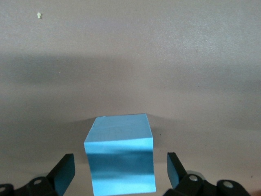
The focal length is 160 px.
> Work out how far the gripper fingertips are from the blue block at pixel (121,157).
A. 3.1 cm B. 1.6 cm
A.
